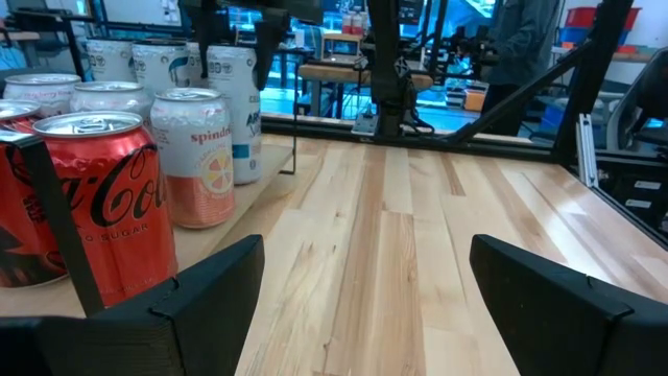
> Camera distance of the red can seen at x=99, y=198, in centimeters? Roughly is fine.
19cm.
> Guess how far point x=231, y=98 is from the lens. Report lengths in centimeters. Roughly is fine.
37cm.
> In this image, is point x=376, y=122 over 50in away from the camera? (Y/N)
N.
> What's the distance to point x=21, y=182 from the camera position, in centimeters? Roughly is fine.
21cm.
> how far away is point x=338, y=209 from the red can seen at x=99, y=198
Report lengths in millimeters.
318mm.
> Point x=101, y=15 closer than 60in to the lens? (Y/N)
N.
